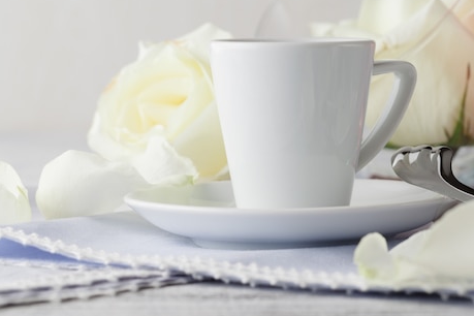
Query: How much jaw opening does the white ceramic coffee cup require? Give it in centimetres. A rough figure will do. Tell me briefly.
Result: It's about 6 centimeters across.
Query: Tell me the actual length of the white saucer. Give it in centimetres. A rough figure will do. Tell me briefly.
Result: That's around 10 centimeters.
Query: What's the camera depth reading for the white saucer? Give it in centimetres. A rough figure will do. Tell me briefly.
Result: 45 centimeters.
